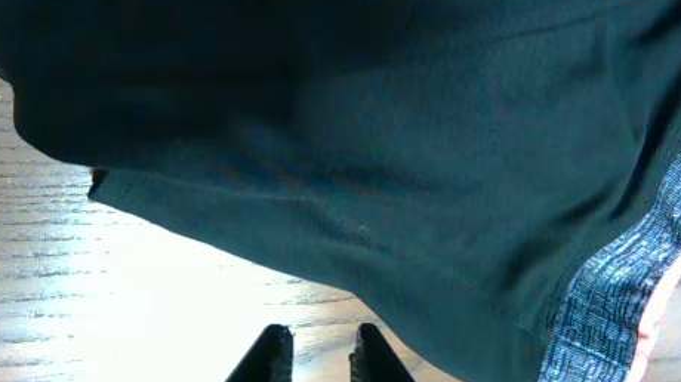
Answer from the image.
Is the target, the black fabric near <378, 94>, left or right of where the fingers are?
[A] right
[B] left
A
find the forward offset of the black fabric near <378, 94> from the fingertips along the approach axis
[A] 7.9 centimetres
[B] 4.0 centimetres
A
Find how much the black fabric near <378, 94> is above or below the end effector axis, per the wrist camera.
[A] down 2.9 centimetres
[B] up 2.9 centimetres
B
